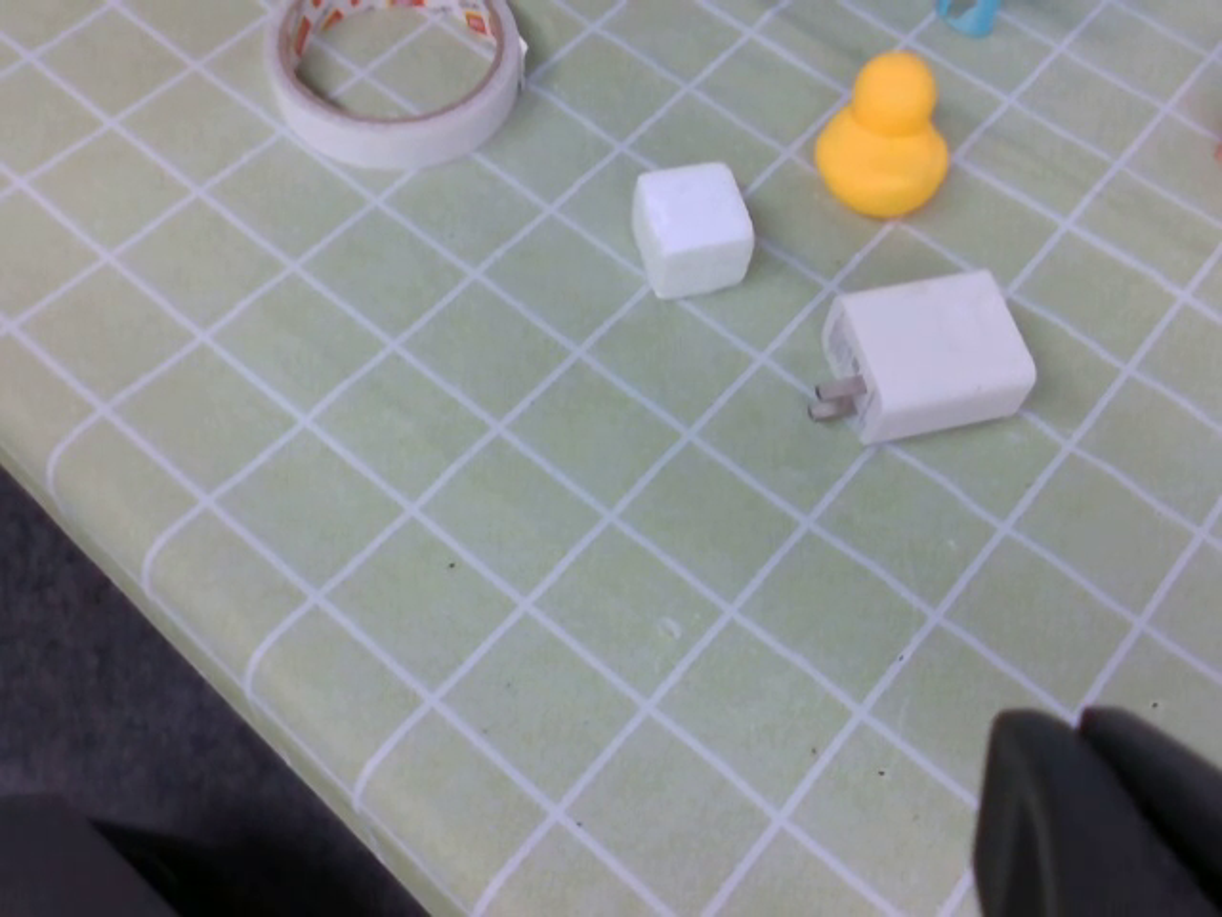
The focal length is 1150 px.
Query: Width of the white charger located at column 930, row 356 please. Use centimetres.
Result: It measures about 6.0 cm.
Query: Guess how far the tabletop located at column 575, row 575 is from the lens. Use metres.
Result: The camera is 0.361 m from the tabletop located at column 575, row 575.
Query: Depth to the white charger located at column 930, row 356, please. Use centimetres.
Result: That's 36.9 cm.
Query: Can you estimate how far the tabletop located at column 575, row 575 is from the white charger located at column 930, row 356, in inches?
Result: Looks like 5.2 in.
